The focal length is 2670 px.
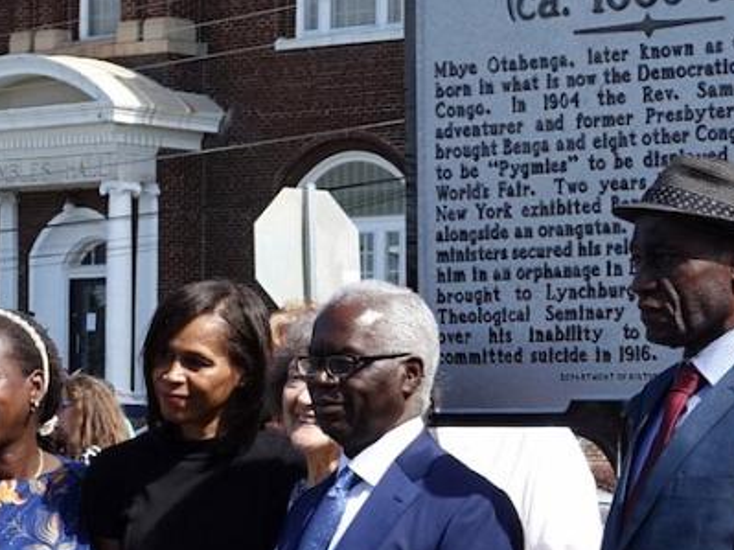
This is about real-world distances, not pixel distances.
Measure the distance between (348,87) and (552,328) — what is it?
22.8 m

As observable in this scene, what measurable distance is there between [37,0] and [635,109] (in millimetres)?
26523

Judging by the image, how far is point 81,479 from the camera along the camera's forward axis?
6.21 metres

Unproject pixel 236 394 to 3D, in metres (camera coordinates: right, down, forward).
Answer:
(-0.30, 0.27, 6.15)

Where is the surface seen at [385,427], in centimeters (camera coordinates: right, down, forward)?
(4, 32, 564)

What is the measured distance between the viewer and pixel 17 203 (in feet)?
111

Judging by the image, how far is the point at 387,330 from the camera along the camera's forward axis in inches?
223

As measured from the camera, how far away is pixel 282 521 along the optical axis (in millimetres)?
6022

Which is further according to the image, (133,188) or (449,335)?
(133,188)

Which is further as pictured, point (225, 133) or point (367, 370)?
point (225, 133)

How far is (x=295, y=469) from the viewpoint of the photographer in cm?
620

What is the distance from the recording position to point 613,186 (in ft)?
25.2

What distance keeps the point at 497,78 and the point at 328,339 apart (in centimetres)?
248

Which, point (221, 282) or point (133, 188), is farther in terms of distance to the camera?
point (133, 188)

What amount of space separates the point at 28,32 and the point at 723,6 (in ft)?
88.4

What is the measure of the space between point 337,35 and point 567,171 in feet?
75.6

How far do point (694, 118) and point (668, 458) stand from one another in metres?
2.10

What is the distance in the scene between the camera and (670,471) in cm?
543

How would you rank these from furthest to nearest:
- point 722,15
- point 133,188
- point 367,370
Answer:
1. point 133,188
2. point 722,15
3. point 367,370

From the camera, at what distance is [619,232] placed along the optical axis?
7.71m

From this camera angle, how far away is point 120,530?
603 centimetres

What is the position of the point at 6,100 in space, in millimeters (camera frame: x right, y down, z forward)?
(-4347, -2121, 32903)

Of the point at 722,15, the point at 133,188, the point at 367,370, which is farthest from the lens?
the point at 133,188
